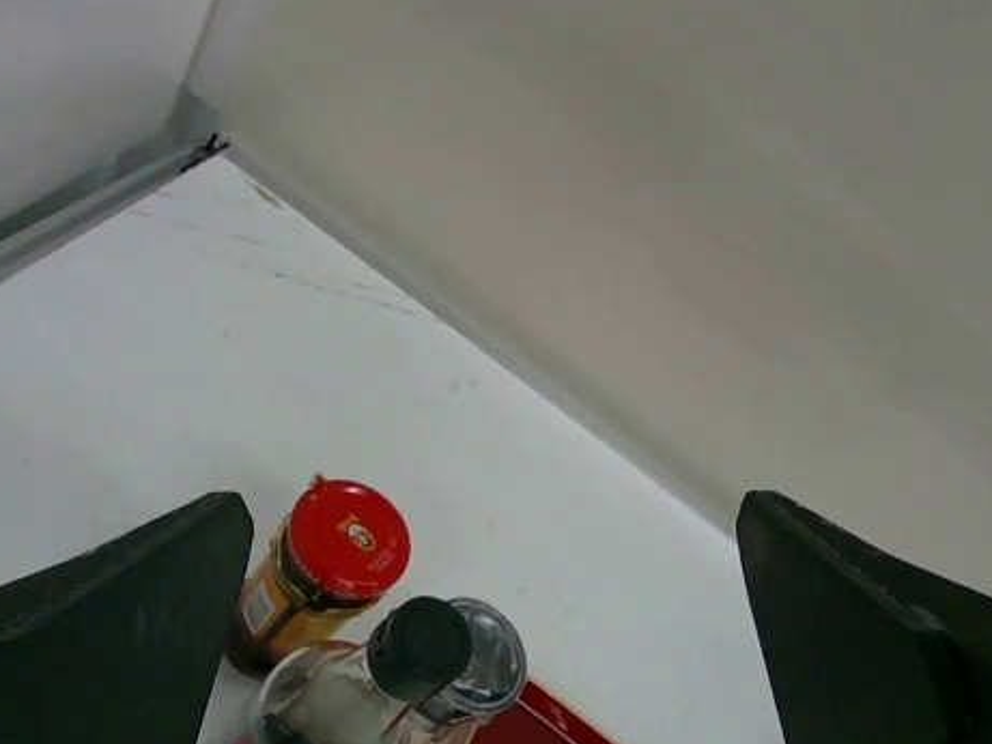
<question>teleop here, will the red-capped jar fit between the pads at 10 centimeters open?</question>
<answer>Yes.</answer>
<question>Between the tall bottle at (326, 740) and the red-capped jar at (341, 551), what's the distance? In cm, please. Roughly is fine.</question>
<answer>12 centimeters.</answer>
